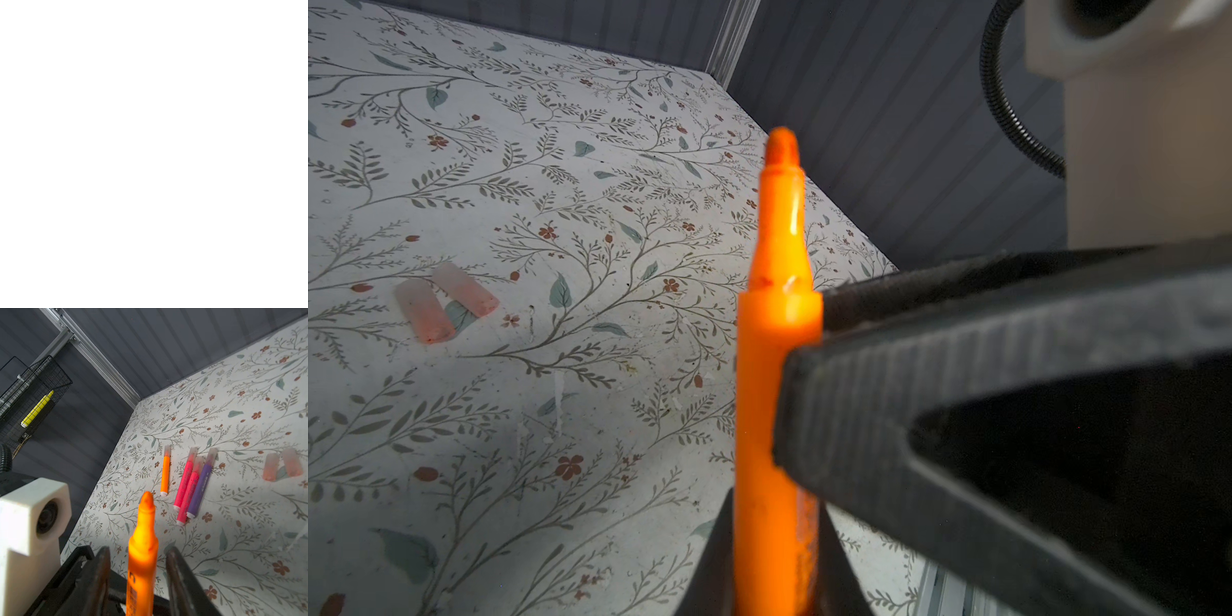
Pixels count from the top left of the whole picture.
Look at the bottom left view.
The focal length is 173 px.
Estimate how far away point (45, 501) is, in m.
0.092
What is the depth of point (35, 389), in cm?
58.0
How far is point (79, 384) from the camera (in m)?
0.689
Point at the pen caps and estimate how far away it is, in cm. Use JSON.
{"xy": [292, 462], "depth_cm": 23.5}
